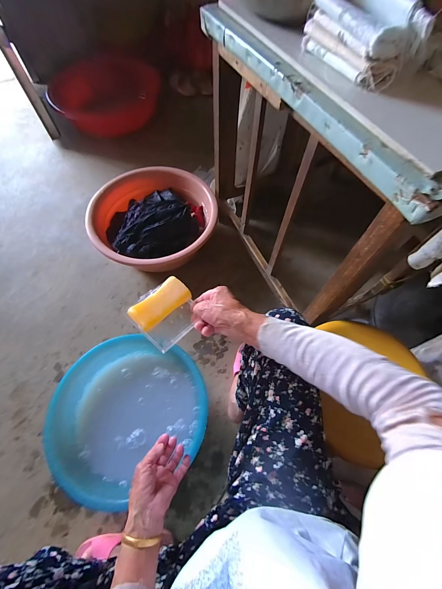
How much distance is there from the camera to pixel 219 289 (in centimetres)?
41.6

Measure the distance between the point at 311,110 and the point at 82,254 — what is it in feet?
3.031

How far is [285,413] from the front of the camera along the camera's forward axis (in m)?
0.411

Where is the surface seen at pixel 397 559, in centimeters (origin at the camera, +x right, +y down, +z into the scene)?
(11.9, 17.8, 17.5)

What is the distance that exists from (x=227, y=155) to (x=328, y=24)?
48.3 centimetres

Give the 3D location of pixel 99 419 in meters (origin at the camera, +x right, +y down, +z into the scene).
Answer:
(-0.328, 0.337, 0.702)

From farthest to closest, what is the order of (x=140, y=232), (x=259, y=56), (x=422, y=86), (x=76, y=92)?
(x=76, y=92)
(x=140, y=232)
(x=259, y=56)
(x=422, y=86)

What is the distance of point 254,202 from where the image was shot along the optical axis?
3.614ft

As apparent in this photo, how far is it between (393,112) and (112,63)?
4.800 feet

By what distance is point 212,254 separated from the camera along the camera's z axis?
3.177 feet

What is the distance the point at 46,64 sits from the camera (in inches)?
56.90

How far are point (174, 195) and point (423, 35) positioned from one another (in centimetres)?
81.7

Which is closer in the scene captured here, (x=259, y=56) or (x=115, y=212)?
(x=259, y=56)

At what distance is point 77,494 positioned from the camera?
61.8cm

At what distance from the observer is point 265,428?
0.426 m

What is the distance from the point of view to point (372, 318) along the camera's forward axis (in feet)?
2.969

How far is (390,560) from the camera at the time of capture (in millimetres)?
177

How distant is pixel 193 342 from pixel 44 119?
1.227 meters

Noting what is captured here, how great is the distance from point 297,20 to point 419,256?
489 millimetres

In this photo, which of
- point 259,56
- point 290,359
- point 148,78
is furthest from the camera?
point 148,78

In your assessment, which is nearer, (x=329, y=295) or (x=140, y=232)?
(x=329, y=295)

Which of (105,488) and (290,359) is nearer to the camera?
(290,359)

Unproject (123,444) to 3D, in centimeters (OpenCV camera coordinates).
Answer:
(-25.6, 39.5, 68.2)
